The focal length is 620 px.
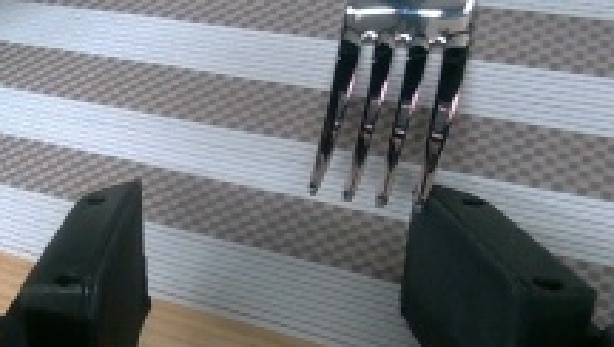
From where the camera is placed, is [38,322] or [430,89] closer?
[38,322]

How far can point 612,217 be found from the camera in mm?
112

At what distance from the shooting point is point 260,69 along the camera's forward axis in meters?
0.130

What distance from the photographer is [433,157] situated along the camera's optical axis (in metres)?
0.118

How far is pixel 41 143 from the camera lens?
132mm

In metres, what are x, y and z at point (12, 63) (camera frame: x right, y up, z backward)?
(-0.070, 0.026, -0.140)

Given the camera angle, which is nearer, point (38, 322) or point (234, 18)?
point (38, 322)

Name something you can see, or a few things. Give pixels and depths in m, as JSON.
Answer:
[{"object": "metal fork", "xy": [399, 46], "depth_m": 0.121}]

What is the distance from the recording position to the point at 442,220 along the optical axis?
86 millimetres

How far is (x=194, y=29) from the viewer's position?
13.5 cm

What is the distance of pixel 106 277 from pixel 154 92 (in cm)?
6.8

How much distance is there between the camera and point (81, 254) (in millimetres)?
73

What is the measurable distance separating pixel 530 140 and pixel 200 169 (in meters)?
0.062

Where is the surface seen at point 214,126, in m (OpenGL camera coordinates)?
(-0.019, 0.010, -0.128)

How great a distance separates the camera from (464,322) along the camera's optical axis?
0.080 metres

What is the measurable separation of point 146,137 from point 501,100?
0.230 ft

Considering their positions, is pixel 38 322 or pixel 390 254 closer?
pixel 38 322

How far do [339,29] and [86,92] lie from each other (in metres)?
0.057
